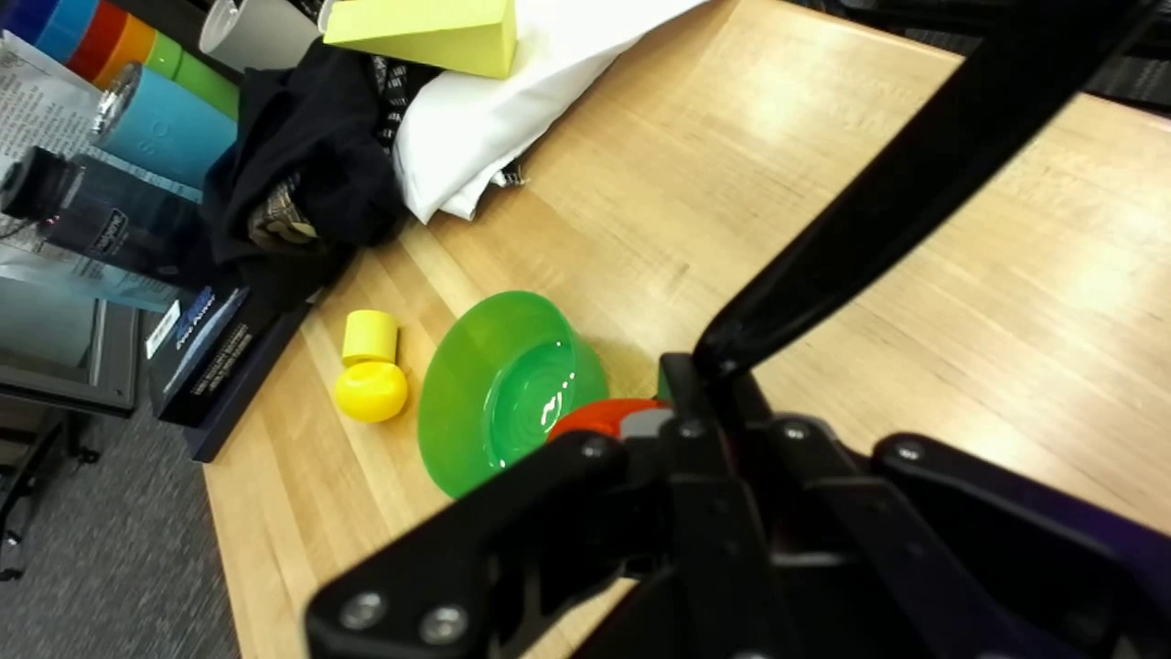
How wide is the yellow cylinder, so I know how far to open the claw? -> 3.8 centimeters.
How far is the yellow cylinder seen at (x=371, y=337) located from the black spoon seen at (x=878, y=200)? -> 44.0 centimeters.
